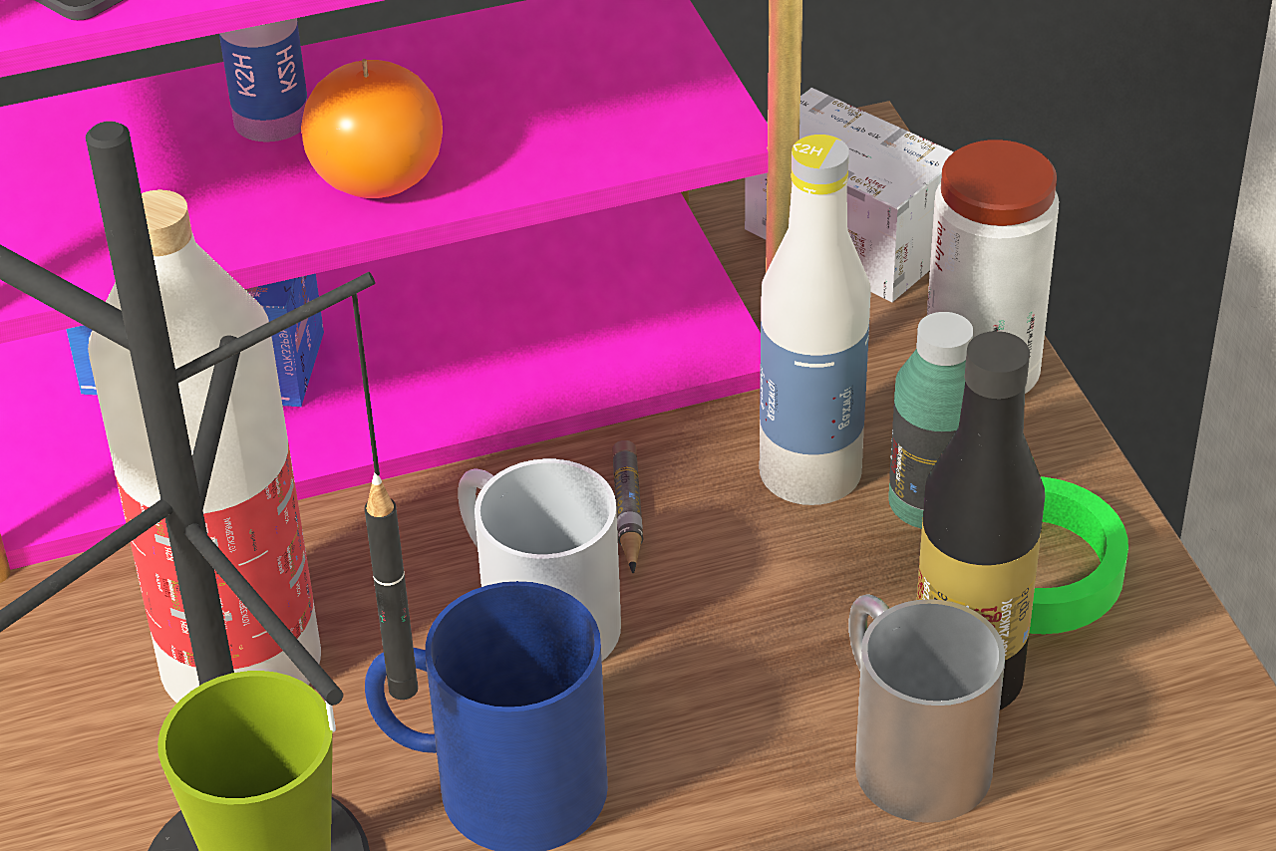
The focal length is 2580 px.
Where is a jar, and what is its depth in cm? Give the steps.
Pixel: (996, 241)
Endpoints: (931, 257), (1051, 270)
Apparent size = √((1051 − 931)² + (270 − 257)²) = 121 px
Physical size ≈ 6.9 cm
Depth = focal length × physical size / apparent size = 2580 × 6.9 / 121 = 147.1 cm
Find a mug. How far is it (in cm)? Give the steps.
Pixel: (513, 750)
Endpoints: (442, 611), (593, 821)
Apparent size = √((593 − 442)² + (821 − 611)²) = 259 px
Physical size ≈ 13.6 cm
Depth = focal length × physical size / apparent size = 2580 × 13.6 / 259 = 135.5 cm
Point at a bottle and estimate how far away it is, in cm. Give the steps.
Pixel: (814, 338)
Endpoints: (761, 318), (868, 321)
Apparent size = √((868 − 761)² + (321 − 318)²) = 107 px
Physical size ≈ 5.9 cm
Depth = focal length × physical size / apparent size = 2580 × 5.9 / 107 = 142.3 cm
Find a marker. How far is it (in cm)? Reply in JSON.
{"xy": [391, 591], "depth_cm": 117.1}
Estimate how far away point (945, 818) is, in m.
1.317
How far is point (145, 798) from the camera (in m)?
1.341
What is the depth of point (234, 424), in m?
1.245
